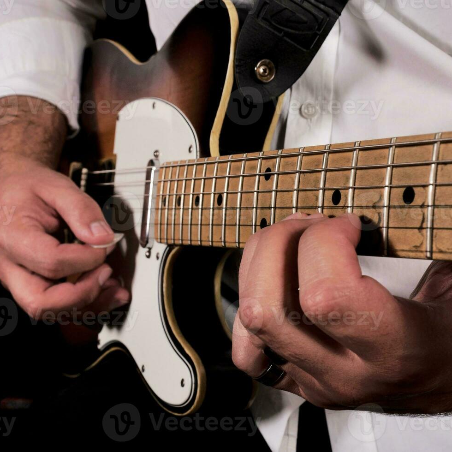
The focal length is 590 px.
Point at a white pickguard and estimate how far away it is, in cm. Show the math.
Pixel: (137, 267)
Endpoints: (145, 98), (156, 395)
Apparent span = sqrt((156 - 145)^2 + (395 - 98)^2) = 297 px
True span ≈ 21.2 cm
Distance = focal length * true span / apparent span = 590 * 21.2 / 297 = 42.1 cm
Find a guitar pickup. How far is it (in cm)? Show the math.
Pixel: (148, 204)
Endpoints: (145, 247), (152, 158)
Apparent span = sqrt((152 - 145)^2 + (247 - 158)^2) = 89 px
True span ≈ 6.1 cm
Distance = focal length * true span / apparent span = 590 * 6.1 / 89 = 40.4 cm
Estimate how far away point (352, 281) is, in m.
0.227
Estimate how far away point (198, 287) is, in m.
0.408
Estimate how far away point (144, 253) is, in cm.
41.4
